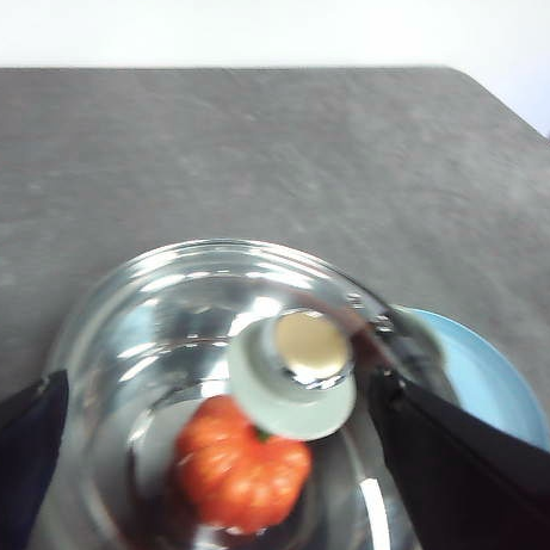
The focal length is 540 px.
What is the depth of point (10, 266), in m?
0.487
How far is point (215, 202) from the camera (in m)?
0.622
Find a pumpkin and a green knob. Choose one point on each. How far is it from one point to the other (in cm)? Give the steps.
Pumpkin: at (236, 473), depth ≈ 29.5 cm
Green knob: at (296, 371), depth ≈ 25.0 cm
Gap across the image ≈ 6.8 cm
Depth gap = 29.5 - 25.0 = 4.5 cm
Total distance = √(gap across the image² + depth gap²) = √(6.8² + 4.5²) = 8.2 cm
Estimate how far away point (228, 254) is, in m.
0.371
